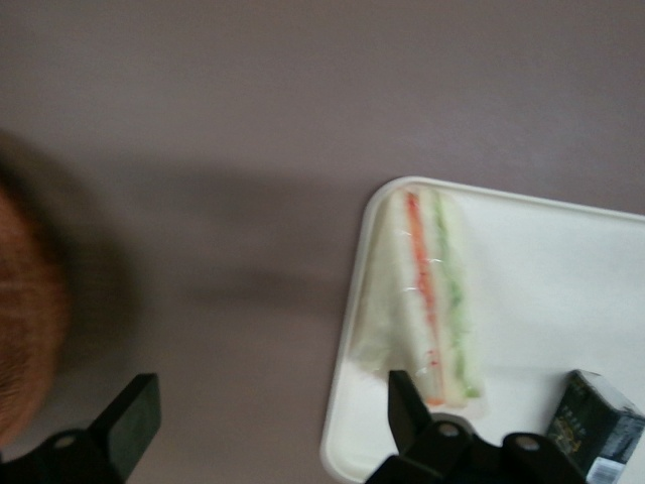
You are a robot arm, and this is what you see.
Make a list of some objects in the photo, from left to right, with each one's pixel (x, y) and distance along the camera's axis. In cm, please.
1. wrapped sandwich: [412, 316], 26.4 cm
2. white plastic tray: [554, 288], 30.7 cm
3. small black box: [595, 425], 27.9 cm

